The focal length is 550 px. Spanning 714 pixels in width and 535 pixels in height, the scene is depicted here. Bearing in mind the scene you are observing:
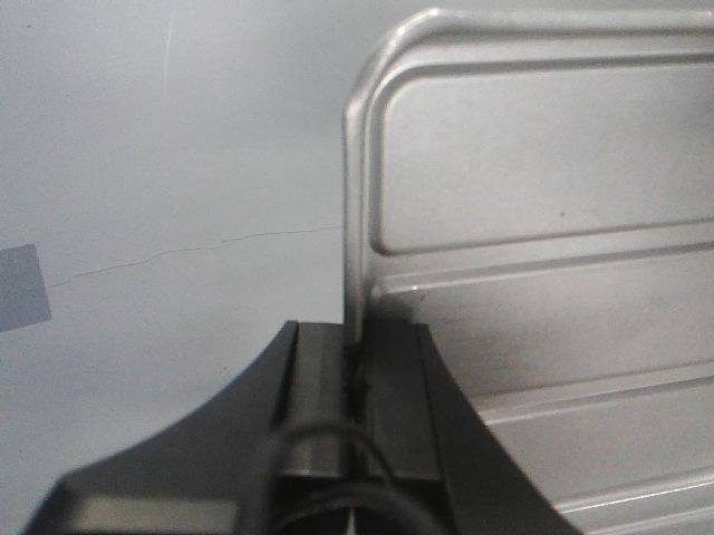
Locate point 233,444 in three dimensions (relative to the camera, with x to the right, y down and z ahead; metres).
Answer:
(-0.014, 0.025, 0.070)

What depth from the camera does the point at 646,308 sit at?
13.8 cm

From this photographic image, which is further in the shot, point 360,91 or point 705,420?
point 705,420

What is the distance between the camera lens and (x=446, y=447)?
0.075 metres

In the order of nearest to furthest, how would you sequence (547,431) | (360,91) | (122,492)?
1. (122,492)
2. (360,91)
3. (547,431)

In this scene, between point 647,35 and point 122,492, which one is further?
point 647,35

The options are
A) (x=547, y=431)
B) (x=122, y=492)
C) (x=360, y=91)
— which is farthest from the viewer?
(x=547, y=431)

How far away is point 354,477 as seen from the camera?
7.5 cm

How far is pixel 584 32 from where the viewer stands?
0.373ft

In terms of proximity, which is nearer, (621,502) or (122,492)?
(122,492)

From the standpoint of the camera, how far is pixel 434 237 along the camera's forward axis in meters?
0.120

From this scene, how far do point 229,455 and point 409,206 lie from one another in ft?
0.218

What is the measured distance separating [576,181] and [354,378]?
67 mm

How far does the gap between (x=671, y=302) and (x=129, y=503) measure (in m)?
0.133

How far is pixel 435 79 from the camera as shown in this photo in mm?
109

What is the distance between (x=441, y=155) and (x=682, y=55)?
0.188 ft

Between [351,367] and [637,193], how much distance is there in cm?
7.8

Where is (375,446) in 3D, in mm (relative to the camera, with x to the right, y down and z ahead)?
(4, 28, 75)

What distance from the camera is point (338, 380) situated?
9.7 cm

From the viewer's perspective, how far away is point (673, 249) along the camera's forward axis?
0.441 feet

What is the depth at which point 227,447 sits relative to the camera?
0.069m

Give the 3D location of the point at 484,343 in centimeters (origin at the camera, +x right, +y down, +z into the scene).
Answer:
(3.4, 2.4, 13.2)

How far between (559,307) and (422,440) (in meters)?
0.071
